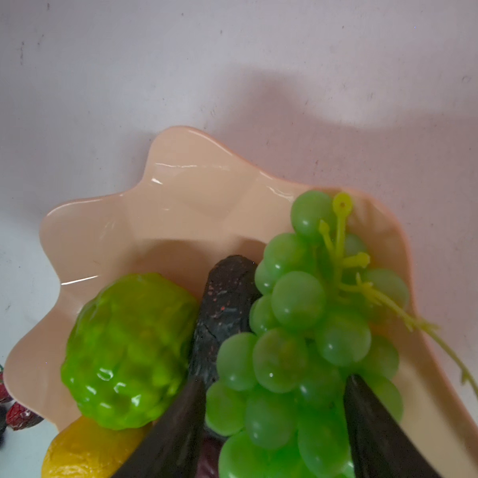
* **the bumpy lime-green ball located at (124, 365) width:** 6.1 centimeters.
* **3D distance between the scalloped peach-pink bowl located at (207, 208) and the bumpy lime-green ball located at (124, 365):** 8.5 centimeters.
